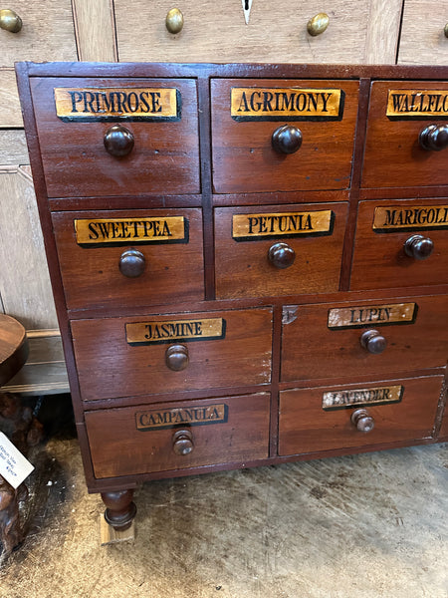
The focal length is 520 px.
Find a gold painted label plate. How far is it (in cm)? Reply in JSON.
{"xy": [117, 104], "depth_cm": 69.6}
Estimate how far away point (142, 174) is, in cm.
72.9
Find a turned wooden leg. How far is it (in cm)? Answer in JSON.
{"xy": [119, 508], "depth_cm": 93.5}
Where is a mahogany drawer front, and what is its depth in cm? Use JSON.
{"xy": [147, 364], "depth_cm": 82.6}
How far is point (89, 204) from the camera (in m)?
0.730
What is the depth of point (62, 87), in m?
0.681
